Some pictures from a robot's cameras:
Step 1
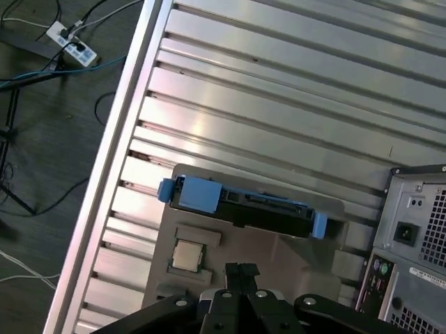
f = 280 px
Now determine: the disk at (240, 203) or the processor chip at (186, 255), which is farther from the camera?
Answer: The processor chip
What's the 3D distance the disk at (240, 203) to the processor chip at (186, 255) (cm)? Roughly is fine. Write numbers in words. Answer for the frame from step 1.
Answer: Seventeen centimetres
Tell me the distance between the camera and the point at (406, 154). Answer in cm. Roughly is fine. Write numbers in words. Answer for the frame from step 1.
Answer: Thirty-five centimetres
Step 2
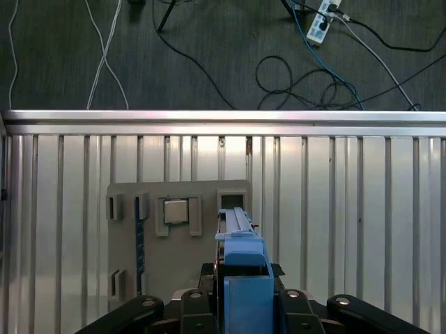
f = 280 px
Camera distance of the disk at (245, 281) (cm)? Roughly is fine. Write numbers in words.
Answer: Twelve centimetres
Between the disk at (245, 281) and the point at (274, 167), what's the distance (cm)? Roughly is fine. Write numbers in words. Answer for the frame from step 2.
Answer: Thirty centimetres
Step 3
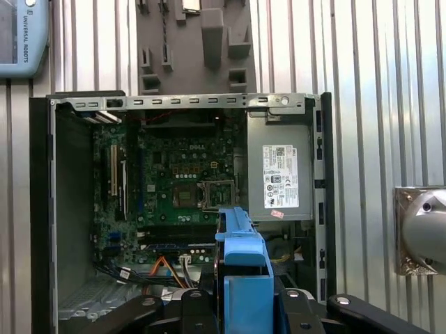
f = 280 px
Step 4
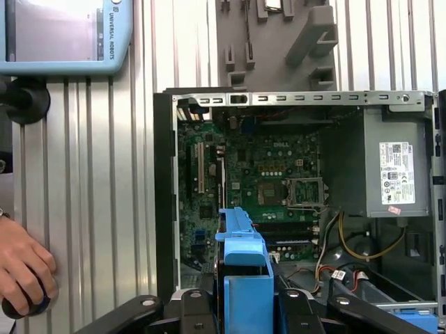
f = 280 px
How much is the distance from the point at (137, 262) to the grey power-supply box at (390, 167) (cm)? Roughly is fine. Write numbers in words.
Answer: Forty-three centimetres
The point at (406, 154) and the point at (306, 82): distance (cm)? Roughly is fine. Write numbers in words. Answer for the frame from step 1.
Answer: Sixteen centimetres
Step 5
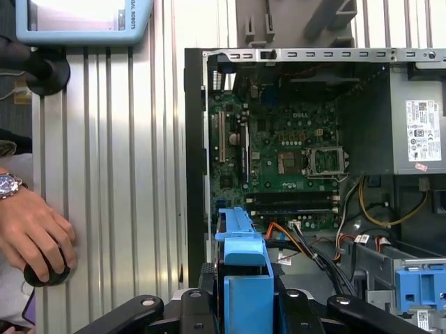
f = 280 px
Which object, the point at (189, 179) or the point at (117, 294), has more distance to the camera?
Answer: The point at (117, 294)
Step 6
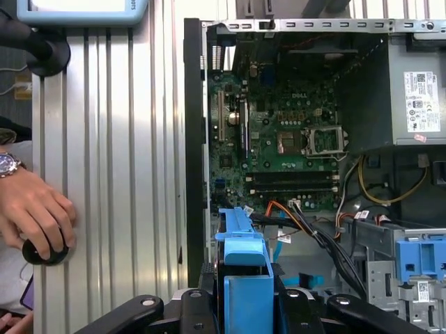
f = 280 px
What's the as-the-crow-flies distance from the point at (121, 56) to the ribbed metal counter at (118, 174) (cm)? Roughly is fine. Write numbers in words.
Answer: Twenty-one centimetres
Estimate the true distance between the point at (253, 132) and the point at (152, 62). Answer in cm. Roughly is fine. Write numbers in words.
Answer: Twenty-two centimetres
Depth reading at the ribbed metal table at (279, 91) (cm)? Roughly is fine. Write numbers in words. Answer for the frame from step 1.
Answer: Thirty-six centimetres
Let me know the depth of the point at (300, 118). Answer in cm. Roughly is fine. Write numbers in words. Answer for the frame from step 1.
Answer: Thirty-five centimetres
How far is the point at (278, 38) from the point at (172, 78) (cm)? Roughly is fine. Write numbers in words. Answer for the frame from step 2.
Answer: Fifty-one centimetres
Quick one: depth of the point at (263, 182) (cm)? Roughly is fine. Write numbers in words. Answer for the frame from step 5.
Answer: Forty-eight centimetres
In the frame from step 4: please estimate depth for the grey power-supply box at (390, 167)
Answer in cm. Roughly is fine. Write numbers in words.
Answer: Thirty-four centimetres
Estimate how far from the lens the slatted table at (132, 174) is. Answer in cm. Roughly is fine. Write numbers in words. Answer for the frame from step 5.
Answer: Forty-nine centimetres
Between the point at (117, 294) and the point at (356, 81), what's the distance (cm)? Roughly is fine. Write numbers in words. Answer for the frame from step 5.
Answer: Fifty centimetres
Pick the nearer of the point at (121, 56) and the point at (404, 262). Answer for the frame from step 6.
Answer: The point at (404, 262)
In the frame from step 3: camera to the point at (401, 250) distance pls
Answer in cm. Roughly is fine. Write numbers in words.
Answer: Fifty centimetres
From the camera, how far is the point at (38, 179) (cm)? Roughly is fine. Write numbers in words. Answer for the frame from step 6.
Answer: Forty-seven centimetres
